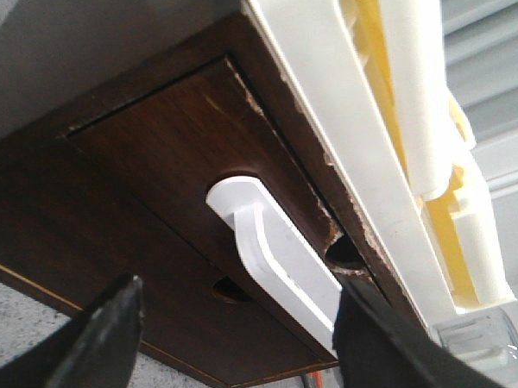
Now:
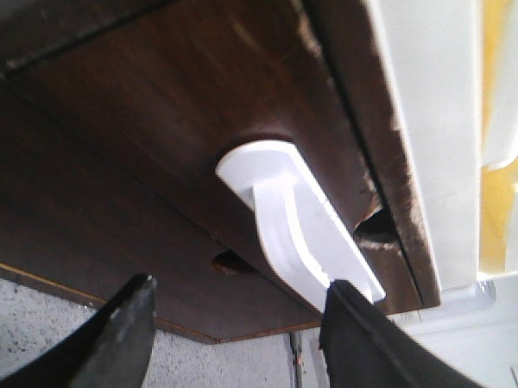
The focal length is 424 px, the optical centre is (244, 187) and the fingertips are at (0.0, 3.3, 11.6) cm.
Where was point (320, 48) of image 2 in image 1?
[262, 110]
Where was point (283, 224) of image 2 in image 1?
[254, 236]
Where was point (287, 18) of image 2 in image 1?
[238, 93]
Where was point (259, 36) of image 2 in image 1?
[222, 105]
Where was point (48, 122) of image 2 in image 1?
[91, 167]
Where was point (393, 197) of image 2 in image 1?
[345, 223]
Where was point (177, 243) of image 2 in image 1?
[183, 269]
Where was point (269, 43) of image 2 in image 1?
[229, 109]
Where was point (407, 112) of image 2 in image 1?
[339, 153]
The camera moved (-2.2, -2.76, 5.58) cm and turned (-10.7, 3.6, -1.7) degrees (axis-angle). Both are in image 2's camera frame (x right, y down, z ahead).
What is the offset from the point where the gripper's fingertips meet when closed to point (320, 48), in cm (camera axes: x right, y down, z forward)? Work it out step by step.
Match in image 1: (262, 110)
Lens distortion: small
Without the rotation = (262, 110) rotated by (10.7, -3.6, 1.7) degrees = (239, 25)
Parallax in x = 239 − 320 = -81 px
Pixels from centre = 239 − 244 = -5 px
Depth = (focal length × move right − pixels from centre × move ahead) / parallax = (424 × (-2.2) − (-5) × 5.58) / (-81) = (-932.8 − (-27.9)) / (-81) = -904.9 / (-81) = 11.2 cm
Right of the camera = (x − centre x) × depth / focal length = (320 − 244) × 11.2 / 424 = 2.0 cm
Down from the camera = (y − centre y) × depth / focal length = (48 − 187) × 11.2 / 424 = -3.7 cm
From the fingertips = (right, down, depth) − fingertips = (2.0, -3.7, 11.2) − (0.0, 3.3, 11.6) = (2.0, -7.0, -0.4) cm
Between the fingers? no
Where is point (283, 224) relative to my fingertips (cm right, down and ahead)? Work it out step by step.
Match in image 1: (254, 236)
Lens distortion: small
Without the rotation = (254, 236) rotated by (10.7, -3.6, 1.7) degrees = (227, 156)
Parallax in y = 156 − 224 = -68 px
Pixels from centre = 156 − 187 = -31 px
Depth = (focal length × move down − pixels from centre × move ahead) / parallax = (424 × (-2.76) − (-31) × 5.58) / (-68) = (-1170.24 − (-172.98)) / (-68) = -997.26 / (-68) = 14.7 cm
Right of the camera = (x − centre x) × depth / focal length = (283 − 244) × 14.7 / 424 = 1.4 cm
Down from the camera = (y − centre y) × depth / focal length = (224 − 187) × 14.7 / 424 = 1.3 cm
From the fingertips = (right, down, depth) − fingertips = (1.4, 1.3, 14.7) − (0.0, 3.3, 11.6) = (1.4, -2.0, 3.1) cm
Between the fingers? no
